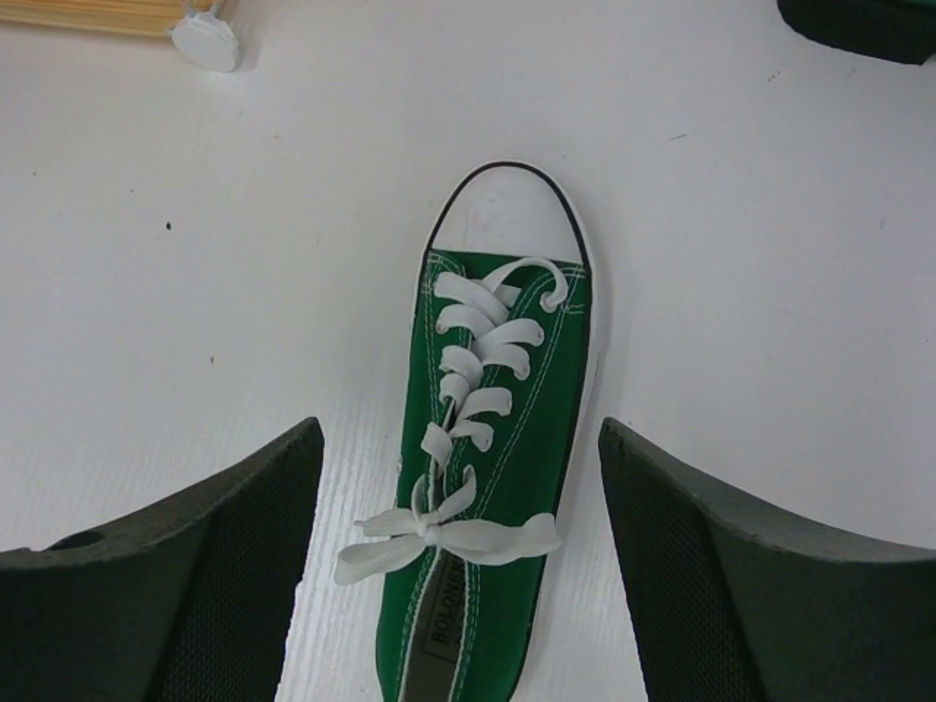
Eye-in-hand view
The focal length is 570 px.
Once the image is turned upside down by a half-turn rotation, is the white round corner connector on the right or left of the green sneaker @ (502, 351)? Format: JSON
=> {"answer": "right"}
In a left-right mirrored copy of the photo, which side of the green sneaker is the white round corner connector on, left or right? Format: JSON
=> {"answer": "right"}
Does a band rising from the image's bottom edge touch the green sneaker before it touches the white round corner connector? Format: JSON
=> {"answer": "yes"}
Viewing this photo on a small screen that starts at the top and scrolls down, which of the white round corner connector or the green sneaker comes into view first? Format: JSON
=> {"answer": "the white round corner connector"}
